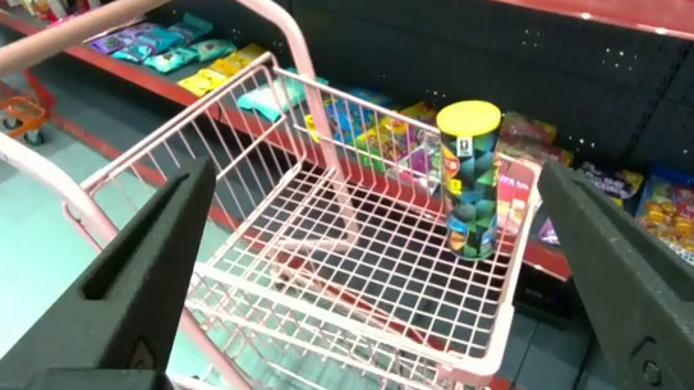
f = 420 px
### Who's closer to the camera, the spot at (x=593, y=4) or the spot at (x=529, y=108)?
The spot at (x=593, y=4) is closest.

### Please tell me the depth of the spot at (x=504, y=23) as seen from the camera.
Estimated at 797 mm.

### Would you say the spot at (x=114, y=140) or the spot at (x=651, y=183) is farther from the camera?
The spot at (x=114, y=140) is farther.

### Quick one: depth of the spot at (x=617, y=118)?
Around 785 mm.

